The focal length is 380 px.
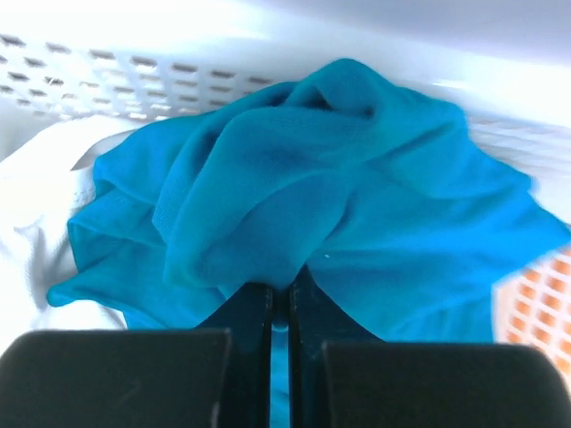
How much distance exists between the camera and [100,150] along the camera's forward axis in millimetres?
151

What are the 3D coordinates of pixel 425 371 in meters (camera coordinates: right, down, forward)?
(0.012, 0.013, 0.032)

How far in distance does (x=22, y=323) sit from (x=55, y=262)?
1.03 inches

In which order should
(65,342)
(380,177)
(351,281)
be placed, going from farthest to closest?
(351,281) > (380,177) > (65,342)

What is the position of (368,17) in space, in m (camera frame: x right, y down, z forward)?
(0.019, -0.045, 0.087)

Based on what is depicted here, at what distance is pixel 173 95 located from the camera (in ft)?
0.413

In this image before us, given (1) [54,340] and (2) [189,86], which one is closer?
(1) [54,340]

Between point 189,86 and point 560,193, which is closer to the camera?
point 189,86

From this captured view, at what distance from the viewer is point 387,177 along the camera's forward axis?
13.2cm

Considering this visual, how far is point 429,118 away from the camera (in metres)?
0.111

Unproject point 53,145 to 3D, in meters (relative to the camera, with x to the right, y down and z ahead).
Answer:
(-0.090, -0.027, 0.146)

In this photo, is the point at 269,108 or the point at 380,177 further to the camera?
the point at 380,177

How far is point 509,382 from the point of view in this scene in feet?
0.102

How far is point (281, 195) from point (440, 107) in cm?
5.4

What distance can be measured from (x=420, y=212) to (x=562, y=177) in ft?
0.334

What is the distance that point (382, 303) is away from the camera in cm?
16.0

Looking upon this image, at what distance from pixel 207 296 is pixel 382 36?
0.108 m

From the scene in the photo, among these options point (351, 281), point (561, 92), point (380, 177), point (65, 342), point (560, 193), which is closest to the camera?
point (65, 342)

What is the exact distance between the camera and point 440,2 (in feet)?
0.280

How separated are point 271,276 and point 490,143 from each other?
101mm

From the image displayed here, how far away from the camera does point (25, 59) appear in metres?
0.108

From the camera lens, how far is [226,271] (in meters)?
0.115

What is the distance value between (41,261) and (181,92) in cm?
8.9
